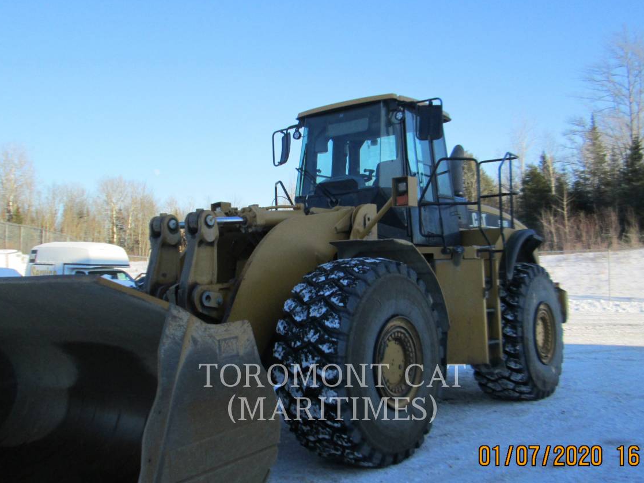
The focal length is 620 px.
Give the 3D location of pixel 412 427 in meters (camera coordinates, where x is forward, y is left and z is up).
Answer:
(4.15, -0.60, -1.24)

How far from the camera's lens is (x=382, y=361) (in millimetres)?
4048

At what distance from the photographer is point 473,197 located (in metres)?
6.47

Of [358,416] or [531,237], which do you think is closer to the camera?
[358,416]

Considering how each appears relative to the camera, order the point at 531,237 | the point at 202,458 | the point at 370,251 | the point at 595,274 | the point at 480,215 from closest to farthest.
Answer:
the point at 202,458, the point at 370,251, the point at 480,215, the point at 531,237, the point at 595,274

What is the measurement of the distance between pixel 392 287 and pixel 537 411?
8.03 ft

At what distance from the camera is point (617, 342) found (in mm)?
10545

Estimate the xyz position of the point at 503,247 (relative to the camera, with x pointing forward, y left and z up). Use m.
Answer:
(6.05, -1.77, -0.06)

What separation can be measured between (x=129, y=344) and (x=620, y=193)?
3147 cm

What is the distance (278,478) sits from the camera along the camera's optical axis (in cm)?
386

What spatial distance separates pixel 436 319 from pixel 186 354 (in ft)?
7.69

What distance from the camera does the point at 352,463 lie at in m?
3.82

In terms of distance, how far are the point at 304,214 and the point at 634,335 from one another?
30.1 feet

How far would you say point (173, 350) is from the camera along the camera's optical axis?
2734 millimetres

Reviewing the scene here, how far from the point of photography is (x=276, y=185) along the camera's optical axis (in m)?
6.03

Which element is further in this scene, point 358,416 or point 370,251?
point 370,251

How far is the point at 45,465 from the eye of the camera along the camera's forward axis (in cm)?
370

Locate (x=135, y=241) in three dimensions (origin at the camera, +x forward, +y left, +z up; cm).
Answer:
(4485, 1358, -2)

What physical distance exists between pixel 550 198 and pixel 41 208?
36.9m

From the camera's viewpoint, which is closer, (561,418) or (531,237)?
(561,418)

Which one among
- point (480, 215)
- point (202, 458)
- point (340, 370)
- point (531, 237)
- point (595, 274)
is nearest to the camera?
point (202, 458)

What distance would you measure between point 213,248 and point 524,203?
32.2 metres

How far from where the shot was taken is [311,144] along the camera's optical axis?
237 inches
